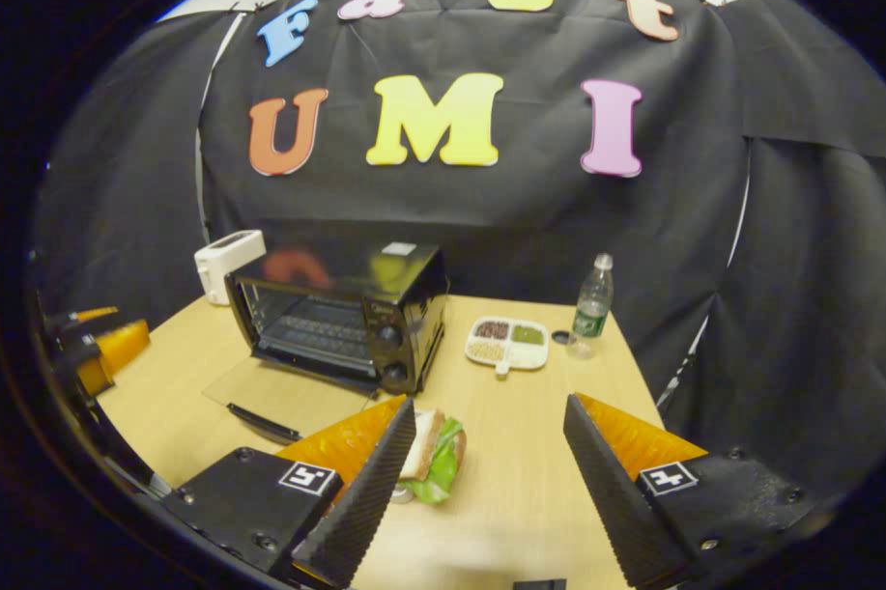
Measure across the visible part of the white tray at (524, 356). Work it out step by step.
Physical size ≈ 15.6 cm
Opposite edges: (465, 342), (548, 351)
Size in pixels = √((548 − 465)² + (351 − 342)²) = 83 px
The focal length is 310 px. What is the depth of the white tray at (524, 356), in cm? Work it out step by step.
Depth = focal length × physical size ÷ size in pixels = 310 × 15.6 ÷ 83 = 58.3 cm
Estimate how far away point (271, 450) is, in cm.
29.6
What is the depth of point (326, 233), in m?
0.809
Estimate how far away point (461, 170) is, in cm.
72.6
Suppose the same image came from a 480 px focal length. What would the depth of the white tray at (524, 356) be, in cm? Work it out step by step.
Depth = focal length × physical size ÷ size in pixels = 480 × 15.6 ÷ 83 = 90.2 cm
